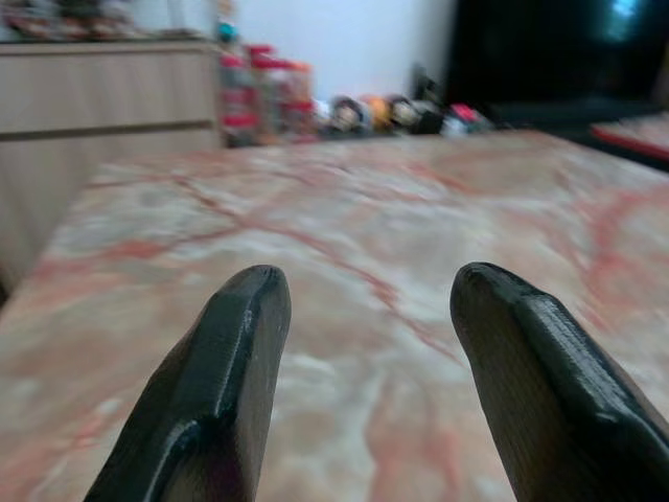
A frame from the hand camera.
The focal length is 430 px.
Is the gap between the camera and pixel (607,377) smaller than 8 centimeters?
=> Yes
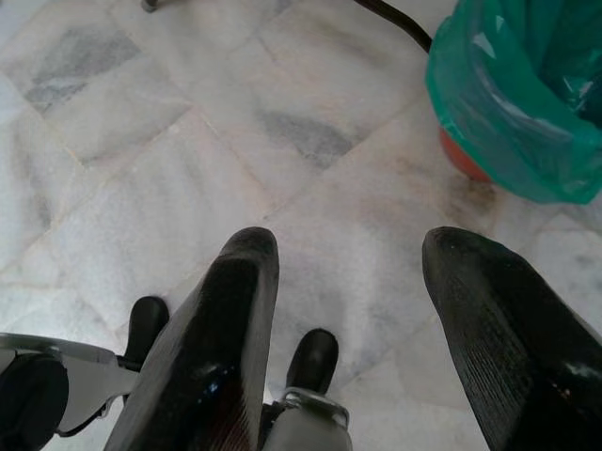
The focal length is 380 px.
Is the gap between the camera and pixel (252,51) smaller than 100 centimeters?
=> Yes
